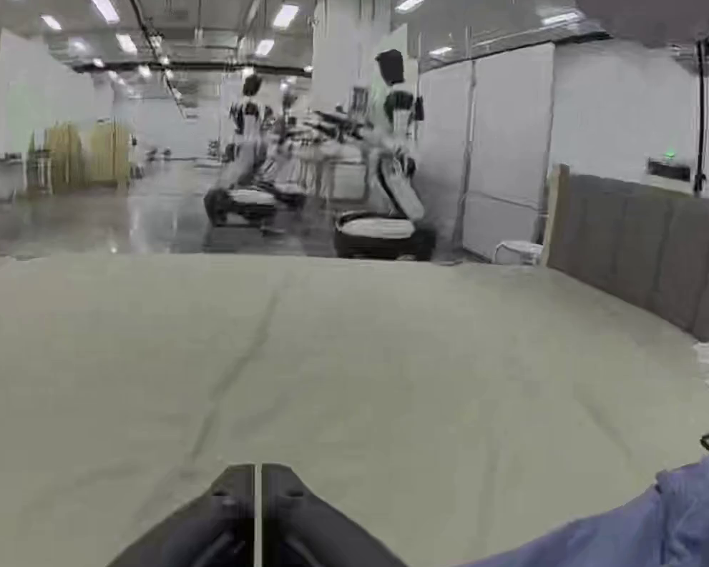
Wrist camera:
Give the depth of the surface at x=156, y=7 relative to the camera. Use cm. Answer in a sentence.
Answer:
The surface at x=156, y=7 sits 648.4cm from the camera.
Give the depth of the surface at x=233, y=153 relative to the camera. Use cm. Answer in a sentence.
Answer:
The surface at x=233, y=153 sits 371.5cm from the camera.
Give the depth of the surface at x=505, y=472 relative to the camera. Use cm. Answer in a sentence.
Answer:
The surface at x=505, y=472 sits 38.8cm from the camera.
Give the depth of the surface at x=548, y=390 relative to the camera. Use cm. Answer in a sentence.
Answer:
The surface at x=548, y=390 sits 57.2cm from the camera.
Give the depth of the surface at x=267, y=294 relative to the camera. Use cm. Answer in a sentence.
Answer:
The surface at x=267, y=294 sits 80.6cm from the camera.
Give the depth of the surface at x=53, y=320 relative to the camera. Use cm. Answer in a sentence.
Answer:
The surface at x=53, y=320 sits 55.0cm from the camera.
